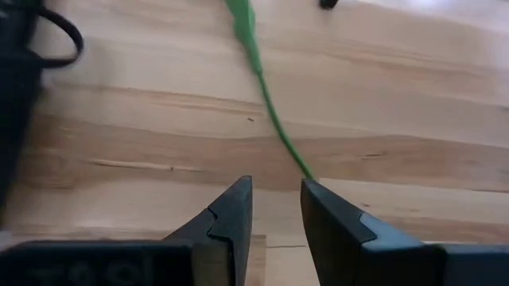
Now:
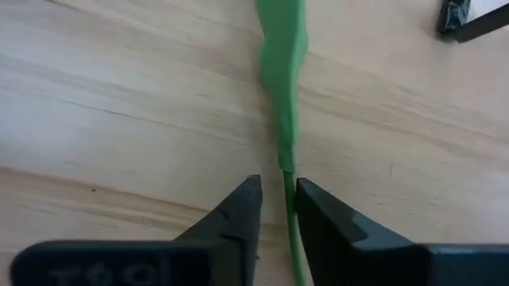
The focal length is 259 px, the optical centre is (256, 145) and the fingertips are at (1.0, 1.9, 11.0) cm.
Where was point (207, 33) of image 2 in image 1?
[204, 19]
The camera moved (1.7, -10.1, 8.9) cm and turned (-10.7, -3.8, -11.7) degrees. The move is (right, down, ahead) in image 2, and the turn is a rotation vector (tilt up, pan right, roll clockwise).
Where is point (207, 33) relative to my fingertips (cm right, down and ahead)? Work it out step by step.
In image 1: (204, 19)
Lens distortion: small
Without the rotation = (204, 19) rotated by (10.7, 3.8, 11.7) degrees = (251, -53)
Disparity in y = -53 - 33 = -86 px
Pixels from centre = -53 - 145 = -198 px
Depth = (focal length × move down - pixels from centre × move ahead) / disparity = (259 × (-10.1) - (-198) × 8.9) / (-86) = (-2615.9 - (-1762.2)) / (-86) = -853.7 / (-86) = 9.9 cm
Right of the camera = (x - centre x) × depth / focal length = (207 - 256) × 9.9 / 259 = -1.9 cm
Down from the camera = (y - centre y) × depth / focal length = (33 - 145) × 9.9 / 259 = -4.3 cm
From the fingertips = (right, down, depth) - fingertips = (-1.9, -4.3, 9.9) - (1.0, 1.9, 11.0) = (-2.9, -6.2, -1.1) cm
If I closed now, would that point be between the fingertips? no
